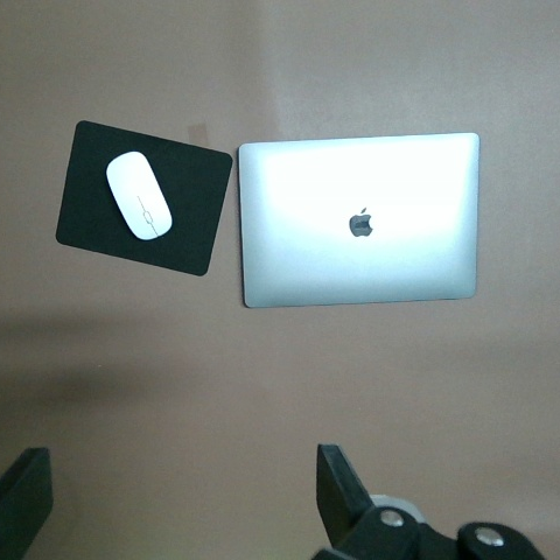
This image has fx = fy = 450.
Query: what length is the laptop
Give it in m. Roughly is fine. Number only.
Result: 0.30
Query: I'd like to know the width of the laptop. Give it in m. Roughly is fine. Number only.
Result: 0.21
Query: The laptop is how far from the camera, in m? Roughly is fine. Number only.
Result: 0.58
